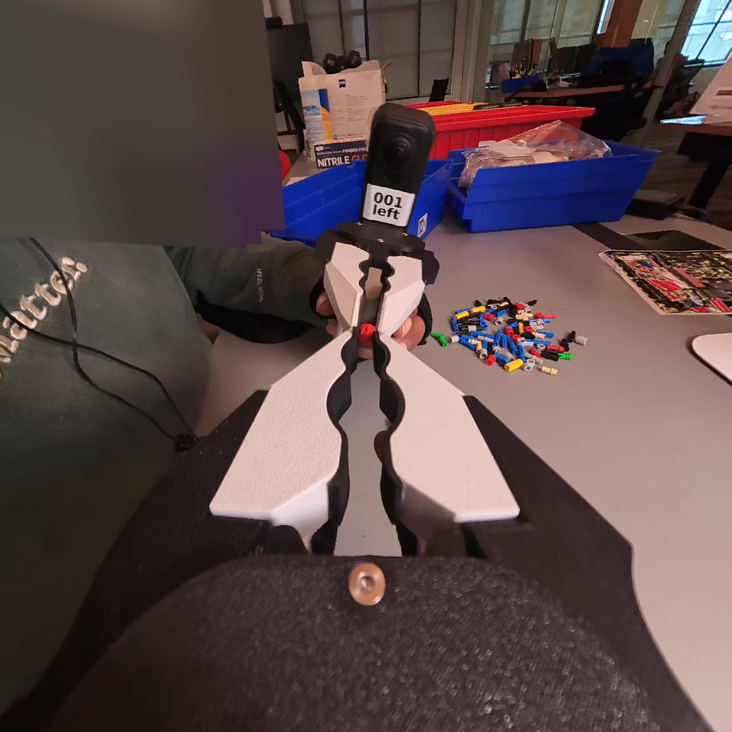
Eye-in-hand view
- depth reading for pixel (70, 567) (inches): 6.1
- distance pixel (719, 549) to pixel (137, 485) (inches): 13.4
- viewer distance to pixel (695, 173) (inches): 120.1
- pixel (137, 485) camera depth (inches): 7.9
- pixel (328, 202) camera depth (inches): 23.3
